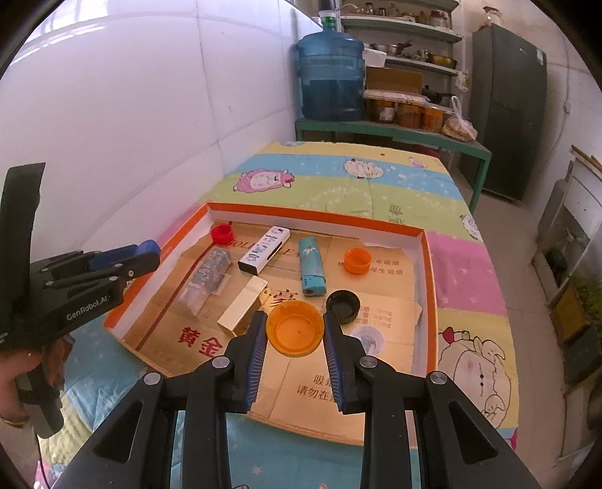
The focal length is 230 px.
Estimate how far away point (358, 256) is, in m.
0.25
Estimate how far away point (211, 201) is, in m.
0.39
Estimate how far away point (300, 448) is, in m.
0.13
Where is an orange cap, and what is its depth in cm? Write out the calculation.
Location: (295, 325)
Endpoints: (295, 300), (295, 357)
Size in pixels = 357 - 300 = 57 px
Actual size: about 3.0 cm
Depth = focal length * actual size / size in pixels = 230 * 3.0 / 57 = 12.1 cm
